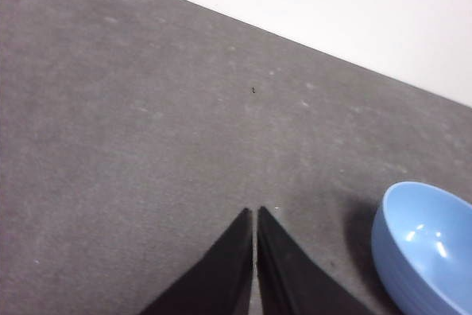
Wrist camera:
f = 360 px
To face the blue bowl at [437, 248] head-on, the hand should translate 0.160m to the right and 0.138m down.
The approach-axis offset between the TCP and the blue bowl is 0.159m.
